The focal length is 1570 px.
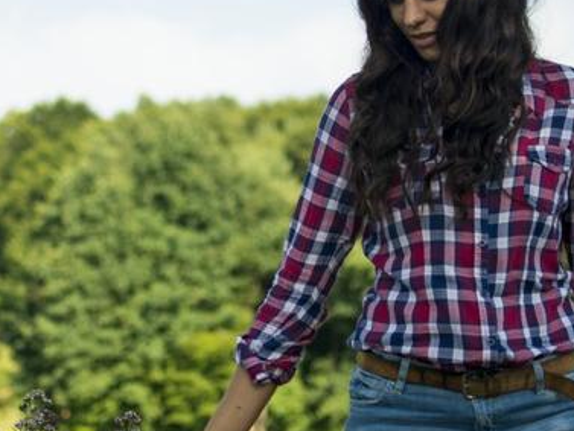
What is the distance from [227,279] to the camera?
37.2 m

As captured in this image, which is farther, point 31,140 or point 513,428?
point 31,140

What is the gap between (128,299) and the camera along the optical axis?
36.9m

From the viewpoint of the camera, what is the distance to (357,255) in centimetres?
3471

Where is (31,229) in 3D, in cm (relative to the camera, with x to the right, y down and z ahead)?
(-687, 37, 4185)

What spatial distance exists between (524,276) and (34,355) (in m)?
38.9

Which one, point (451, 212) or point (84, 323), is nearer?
point (451, 212)

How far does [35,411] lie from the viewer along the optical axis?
4.51 m

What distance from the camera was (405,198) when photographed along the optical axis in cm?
349

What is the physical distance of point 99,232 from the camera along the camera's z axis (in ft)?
122

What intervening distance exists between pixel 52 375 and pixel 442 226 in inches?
1368

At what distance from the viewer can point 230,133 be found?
4678 cm

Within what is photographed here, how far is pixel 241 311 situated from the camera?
37162mm

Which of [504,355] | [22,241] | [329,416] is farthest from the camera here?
[22,241]

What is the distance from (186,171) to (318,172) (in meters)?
34.3

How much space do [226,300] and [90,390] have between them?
12.8 feet

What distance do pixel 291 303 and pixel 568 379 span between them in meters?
0.68

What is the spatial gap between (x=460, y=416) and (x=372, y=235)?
486 millimetres

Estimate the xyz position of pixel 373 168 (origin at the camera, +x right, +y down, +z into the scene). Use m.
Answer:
(0.19, -0.11, 3.51)

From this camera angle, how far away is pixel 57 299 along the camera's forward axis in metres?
37.7

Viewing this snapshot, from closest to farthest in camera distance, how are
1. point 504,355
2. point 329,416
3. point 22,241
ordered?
point 504,355
point 329,416
point 22,241

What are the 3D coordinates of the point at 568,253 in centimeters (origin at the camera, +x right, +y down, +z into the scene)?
(67, 9, 378)

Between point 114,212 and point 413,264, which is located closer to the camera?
point 413,264
